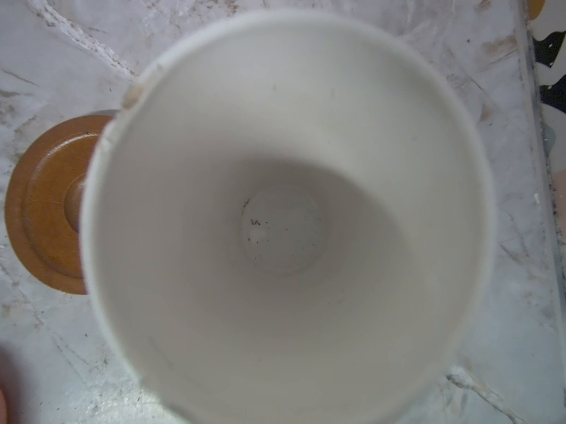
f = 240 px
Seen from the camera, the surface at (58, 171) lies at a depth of 6.2 in.
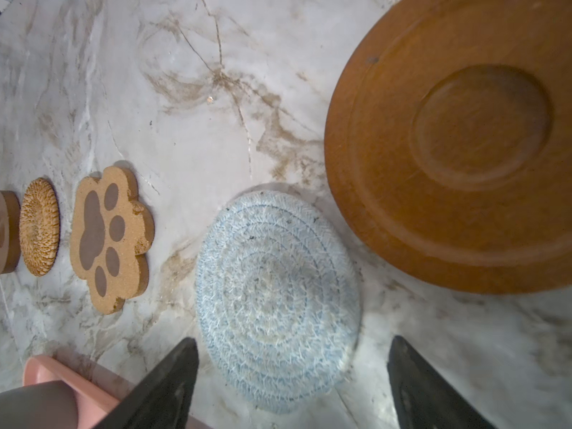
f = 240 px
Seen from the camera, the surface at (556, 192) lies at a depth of 2.8 in.
